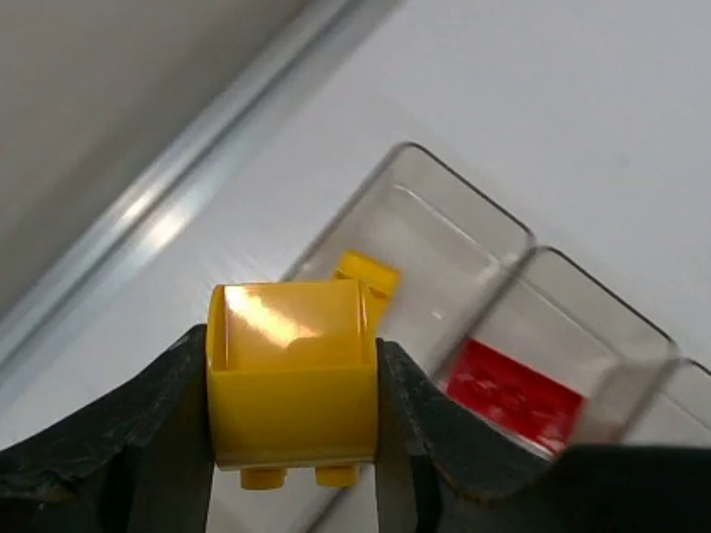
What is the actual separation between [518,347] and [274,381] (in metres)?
0.250

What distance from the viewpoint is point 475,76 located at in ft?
1.280

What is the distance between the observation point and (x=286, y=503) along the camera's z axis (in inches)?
13.20

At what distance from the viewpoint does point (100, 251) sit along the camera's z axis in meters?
0.365

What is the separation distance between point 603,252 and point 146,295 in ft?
0.816

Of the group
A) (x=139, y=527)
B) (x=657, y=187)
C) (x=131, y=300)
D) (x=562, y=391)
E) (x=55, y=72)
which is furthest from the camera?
(x=657, y=187)

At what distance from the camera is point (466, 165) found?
379 mm

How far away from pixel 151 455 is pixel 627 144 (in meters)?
0.361

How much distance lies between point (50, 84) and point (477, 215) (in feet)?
0.717

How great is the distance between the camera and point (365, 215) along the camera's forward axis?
36.8 centimetres

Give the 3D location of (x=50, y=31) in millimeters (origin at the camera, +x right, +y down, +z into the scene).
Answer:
(-124, -95, 267)

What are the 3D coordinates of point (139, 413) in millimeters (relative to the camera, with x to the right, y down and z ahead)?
(-31, 21, 95)

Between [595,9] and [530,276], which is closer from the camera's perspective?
[530,276]

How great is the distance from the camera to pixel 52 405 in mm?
341

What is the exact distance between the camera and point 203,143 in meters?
0.382

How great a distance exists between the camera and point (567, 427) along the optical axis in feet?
1.076

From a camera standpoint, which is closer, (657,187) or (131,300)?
(131,300)

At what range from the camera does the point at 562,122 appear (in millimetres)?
387

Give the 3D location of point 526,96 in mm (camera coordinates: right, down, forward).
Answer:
(97, -97, 389)

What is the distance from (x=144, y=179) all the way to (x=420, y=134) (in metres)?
0.158

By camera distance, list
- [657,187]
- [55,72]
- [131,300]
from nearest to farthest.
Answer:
[55,72], [131,300], [657,187]

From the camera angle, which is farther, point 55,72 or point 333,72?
point 333,72

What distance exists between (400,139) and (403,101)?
23mm
